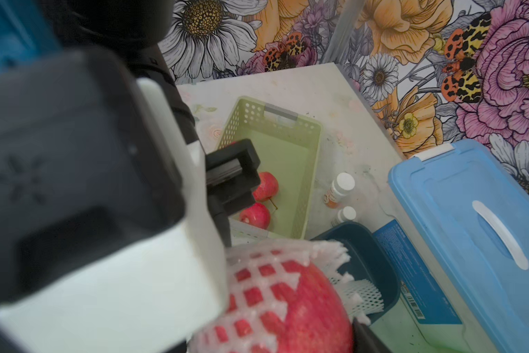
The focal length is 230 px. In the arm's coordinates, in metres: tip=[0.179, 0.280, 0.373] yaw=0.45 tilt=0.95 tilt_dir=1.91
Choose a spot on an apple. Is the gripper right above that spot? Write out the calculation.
Apple: pixel (254, 215)
Spot straight below the gripper: (269, 333)
Offset right in the image ~ 0.019 m, ignoring height (the point only appears left of the landing spot because of the viewpoint)
Offset up in the image ~ 0.181 m
Image right, in the arm's axes = (cos(yaw), sin(yaw)) = (cos(0.45), sin(0.45)) = (0.900, 0.435)
Image up, in the arm's axes = (-sin(yaw), cos(yaw)) = (-0.435, 0.900)
Move = offset right * image right + offset up * image up = 0.019 * (0.900, 0.435) + 0.181 * (-0.435, 0.900) = (-0.062, 0.171) m
Goal = tip + move = (0.179, 0.280) + (-0.062, 0.171) = (0.117, 0.451) m
Distance to move = sqrt((-0.062)**2 + 0.171**2) = 0.182 m
Lined up (within 0.02 m)? 0.182 >= 0.02, so no
